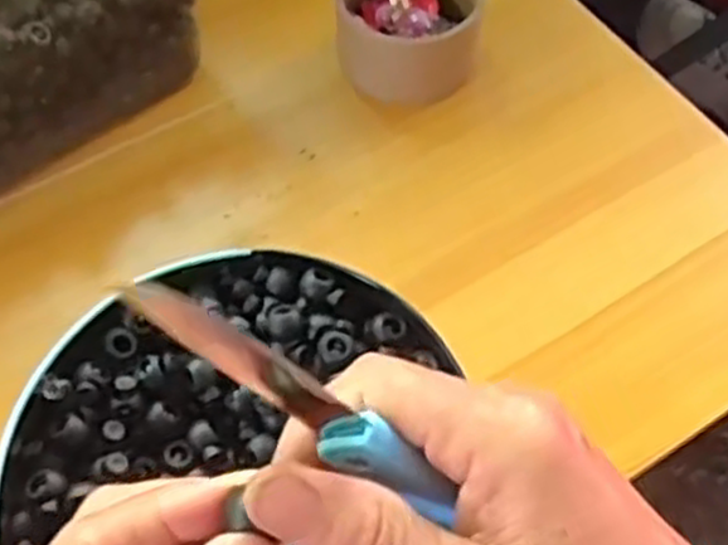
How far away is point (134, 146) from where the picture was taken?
20.64 inches

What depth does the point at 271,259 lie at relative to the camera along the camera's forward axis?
40.3cm

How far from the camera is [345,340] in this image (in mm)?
380

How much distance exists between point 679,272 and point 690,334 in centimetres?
3.4

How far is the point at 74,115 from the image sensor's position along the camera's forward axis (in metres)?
0.49

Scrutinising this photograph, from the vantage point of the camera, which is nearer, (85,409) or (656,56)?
(85,409)

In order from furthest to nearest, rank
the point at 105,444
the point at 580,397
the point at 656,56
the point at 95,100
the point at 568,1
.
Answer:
the point at 656,56, the point at 568,1, the point at 95,100, the point at 580,397, the point at 105,444

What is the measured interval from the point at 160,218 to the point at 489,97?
0.20 m

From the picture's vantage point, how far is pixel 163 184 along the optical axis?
20.12 inches

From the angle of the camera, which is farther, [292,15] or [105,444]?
[292,15]

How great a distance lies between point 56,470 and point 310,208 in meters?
0.20

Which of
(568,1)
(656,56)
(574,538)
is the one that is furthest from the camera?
(656,56)

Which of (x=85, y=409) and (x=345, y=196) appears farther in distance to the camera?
(x=345, y=196)

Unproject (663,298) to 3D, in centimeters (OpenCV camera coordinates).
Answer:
(15.2, 1.3, 47.0)

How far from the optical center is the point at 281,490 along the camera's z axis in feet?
0.74

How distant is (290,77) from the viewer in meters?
0.55

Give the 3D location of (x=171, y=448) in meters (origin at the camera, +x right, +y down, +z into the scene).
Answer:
(-0.079, 0.073, 0.385)

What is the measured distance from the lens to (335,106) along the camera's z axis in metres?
0.54

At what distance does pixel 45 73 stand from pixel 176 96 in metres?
0.10

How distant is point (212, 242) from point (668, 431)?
0.24 m

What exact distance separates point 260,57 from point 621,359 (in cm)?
27.6

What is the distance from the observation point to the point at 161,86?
534mm

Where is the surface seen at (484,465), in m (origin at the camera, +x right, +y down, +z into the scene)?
(0.029, 0.047, 0.228)
